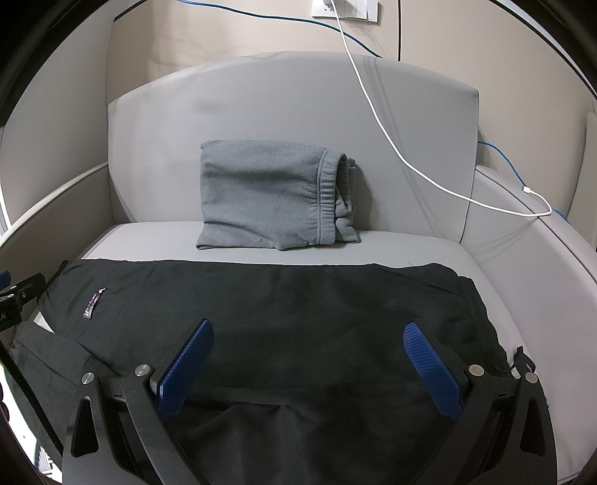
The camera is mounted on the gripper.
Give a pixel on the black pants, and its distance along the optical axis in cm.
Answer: (298,305), 32.5 centimetres
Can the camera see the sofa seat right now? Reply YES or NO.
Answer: YES.
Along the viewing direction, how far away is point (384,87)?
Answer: 36.2 centimetres.
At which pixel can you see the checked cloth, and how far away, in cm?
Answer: Checked cloth not visible.
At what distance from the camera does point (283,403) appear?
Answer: 19.2 centimetres.
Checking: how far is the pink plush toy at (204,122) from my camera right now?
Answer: Not in frame.
